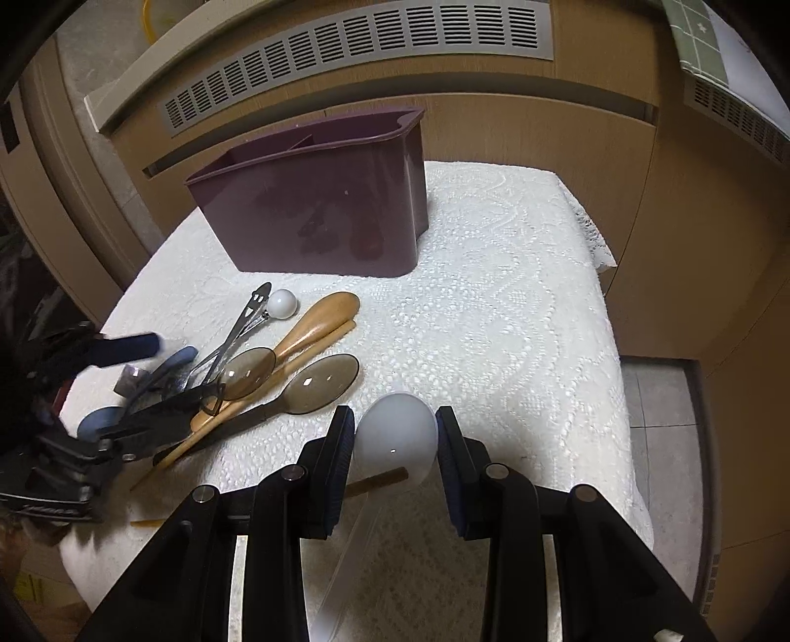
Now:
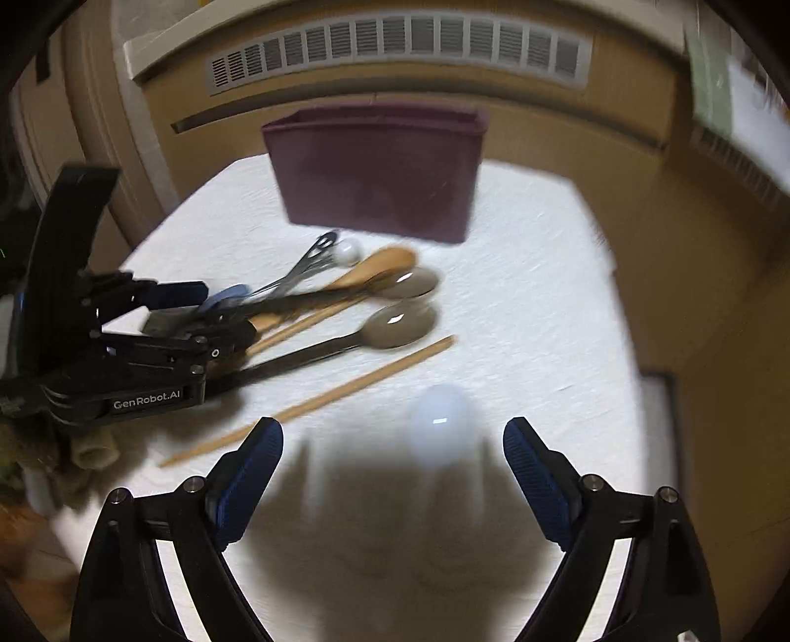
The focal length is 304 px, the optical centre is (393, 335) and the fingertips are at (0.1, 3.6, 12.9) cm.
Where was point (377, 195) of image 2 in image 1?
[318, 228]
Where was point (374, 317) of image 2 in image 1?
[294, 380]
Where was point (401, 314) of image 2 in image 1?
[311, 377]
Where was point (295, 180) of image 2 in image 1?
[233, 228]
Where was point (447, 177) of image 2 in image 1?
[380, 196]
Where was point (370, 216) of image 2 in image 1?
[317, 252]
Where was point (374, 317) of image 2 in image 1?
[294, 379]
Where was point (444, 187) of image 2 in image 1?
[380, 209]
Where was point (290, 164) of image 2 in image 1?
[223, 213]
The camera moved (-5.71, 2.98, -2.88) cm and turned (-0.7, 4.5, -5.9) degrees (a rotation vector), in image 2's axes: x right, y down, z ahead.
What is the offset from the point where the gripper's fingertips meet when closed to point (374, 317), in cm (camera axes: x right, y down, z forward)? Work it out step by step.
In image 1: (294, 380)
Lens distortion: small
With the camera's turn undone = (294, 380) rotated by (0.7, -4.5, 5.9) degrees = (263, 366)
Disparity in x = 263 - 374 = -111 px
Pixels from centre = 263 - 393 = -130 px
Depth = (focal length * move right - pixels from centre * move ahead) / disparity = (304 * (-5.71) - (-130) * (-2.88)) / (-111) = (-1735.84 - 374.4) / (-111) = -2110.24 / (-111) = 19.0 cm
Right of the camera = (x - centre x) * depth / focal length = (374 - 393) * 19.0 / 304 = -1.2 cm
Down from the camera = (y - centre y) * depth / focal length = (317 - 335) * 19.0 / 304 = -1.1 cm
From the fingertips = (right, down, depth) - fingertips = (-1.2, -1.1, 19.0) - (0.1, 3.6, 12.9) = (-1.3, -4.7, 6.1) cm
Would the fingertips close on that exact spot? no
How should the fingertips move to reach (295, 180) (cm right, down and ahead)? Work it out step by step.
In image 1: (233, 228)
Lens distortion: too large to triangulate
Depth by eye: about 23.0 cm
Right of the camera: about -8.5 cm
Down from the camera: about -13.4 cm
From the fingertips = (right, down, depth) - fingertips = (-8.5, -13.4, 23.0) - (0.1, 3.6, 12.9) = (-8.6, -17.0, 10.1) cm
Would the fingertips close on that exact spot? no
